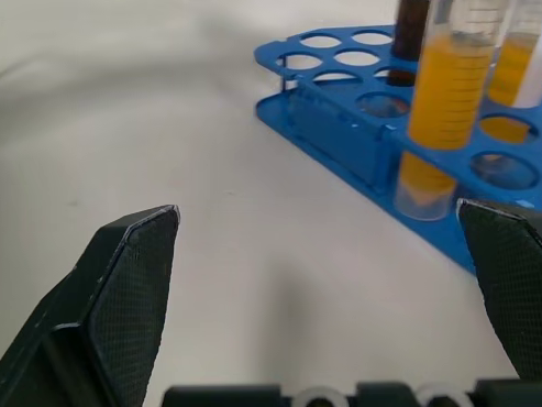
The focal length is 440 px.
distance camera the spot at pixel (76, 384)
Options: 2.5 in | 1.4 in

2.5 in

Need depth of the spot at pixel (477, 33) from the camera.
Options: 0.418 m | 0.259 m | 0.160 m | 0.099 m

0.160 m

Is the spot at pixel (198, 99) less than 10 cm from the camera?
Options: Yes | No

No

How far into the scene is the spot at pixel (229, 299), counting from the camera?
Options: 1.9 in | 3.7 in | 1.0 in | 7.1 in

7.1 in

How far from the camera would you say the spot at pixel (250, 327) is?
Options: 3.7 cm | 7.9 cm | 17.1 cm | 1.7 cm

17.1 cm

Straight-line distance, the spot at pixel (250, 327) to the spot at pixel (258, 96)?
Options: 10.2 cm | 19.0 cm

19.0 cm

